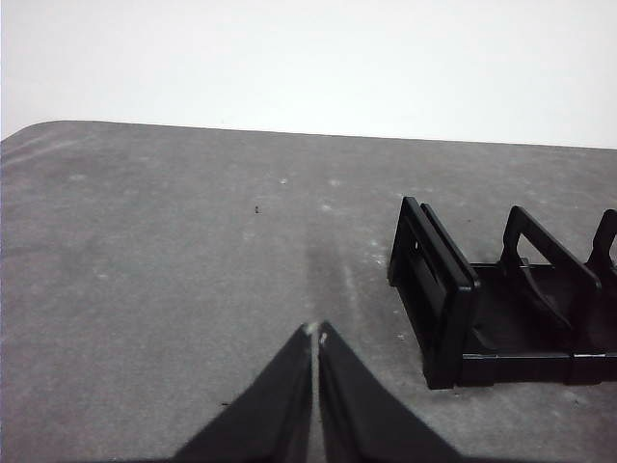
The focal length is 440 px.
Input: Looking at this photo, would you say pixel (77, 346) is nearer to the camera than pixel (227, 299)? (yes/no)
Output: Yes
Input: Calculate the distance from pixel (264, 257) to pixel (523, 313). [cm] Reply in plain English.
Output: The real-world distance between pixel (264, 257) and pixel (523, 313) is approximately 21.8 cm.
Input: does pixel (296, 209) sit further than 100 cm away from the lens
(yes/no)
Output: No
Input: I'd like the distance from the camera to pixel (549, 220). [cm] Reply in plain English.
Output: Relative to the camera, pixel (549, 220) sits at a depth of 50.4 cm.
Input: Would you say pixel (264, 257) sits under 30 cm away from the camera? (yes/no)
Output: No
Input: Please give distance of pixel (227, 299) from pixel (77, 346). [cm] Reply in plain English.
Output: Pixel (227, 299) and pixel (77, 346) are 10.3 cm apart.
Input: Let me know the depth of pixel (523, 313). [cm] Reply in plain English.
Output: In camera coordinates, pixel (523, 313) has a depth of 34.2 cm.
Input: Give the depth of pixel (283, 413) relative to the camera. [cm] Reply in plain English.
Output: Seen from the camera, pixel (283, 413) lies at a depth of 7.8 cm.
